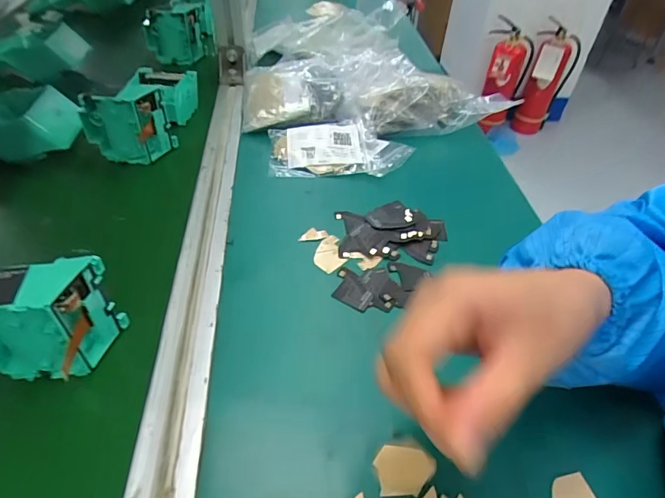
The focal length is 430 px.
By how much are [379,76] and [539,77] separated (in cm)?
162.6

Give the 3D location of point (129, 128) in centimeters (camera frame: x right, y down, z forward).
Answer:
(-20.8, -12.3, 44.1)

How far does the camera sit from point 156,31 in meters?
0.63

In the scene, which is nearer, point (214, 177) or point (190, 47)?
point (214, 177)

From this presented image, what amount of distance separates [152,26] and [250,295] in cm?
49.3

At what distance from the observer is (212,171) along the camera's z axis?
45.8 centimetres

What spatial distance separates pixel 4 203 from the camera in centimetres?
47.0

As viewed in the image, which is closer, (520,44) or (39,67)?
(39,67)

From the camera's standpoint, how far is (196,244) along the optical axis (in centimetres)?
37.7

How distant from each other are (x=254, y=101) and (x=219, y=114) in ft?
0.22

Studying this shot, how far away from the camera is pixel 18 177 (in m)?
0.46

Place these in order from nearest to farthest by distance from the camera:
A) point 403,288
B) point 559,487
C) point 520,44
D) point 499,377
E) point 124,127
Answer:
1. point 499,377
2. point 559,487
3. point 403,288
4. point 124,127
5. point 520,44

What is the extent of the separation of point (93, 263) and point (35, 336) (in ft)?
0.18

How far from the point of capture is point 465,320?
180 millimetres

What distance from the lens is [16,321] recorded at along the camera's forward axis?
247mm

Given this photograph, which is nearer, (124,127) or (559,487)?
(559,487)

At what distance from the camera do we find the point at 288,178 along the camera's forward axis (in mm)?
450

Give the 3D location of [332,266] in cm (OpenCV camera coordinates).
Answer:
(0.0, 1.4, 36.3)

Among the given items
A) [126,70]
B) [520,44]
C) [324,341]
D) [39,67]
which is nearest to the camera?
[324,341]

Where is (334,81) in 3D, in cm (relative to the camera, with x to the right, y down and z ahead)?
(0.2, -19.8, 51.0)

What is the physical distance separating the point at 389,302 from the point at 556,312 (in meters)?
0.16

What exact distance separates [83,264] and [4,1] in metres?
0.82

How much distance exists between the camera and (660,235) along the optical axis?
0.30m
